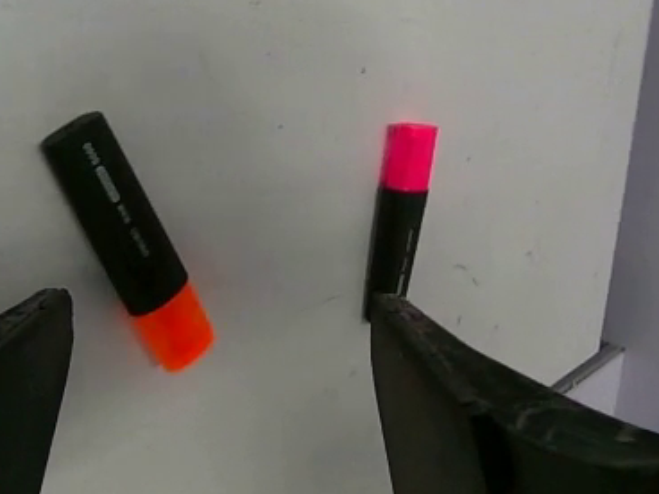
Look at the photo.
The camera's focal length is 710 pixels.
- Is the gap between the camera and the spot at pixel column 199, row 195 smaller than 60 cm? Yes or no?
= Yes
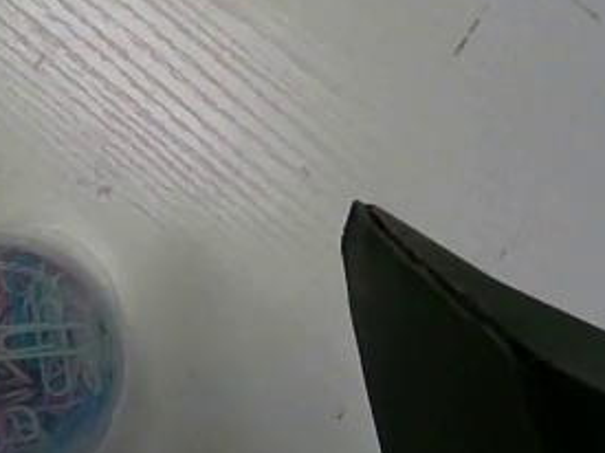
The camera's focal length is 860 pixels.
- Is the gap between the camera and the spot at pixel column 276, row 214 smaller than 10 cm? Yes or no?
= No
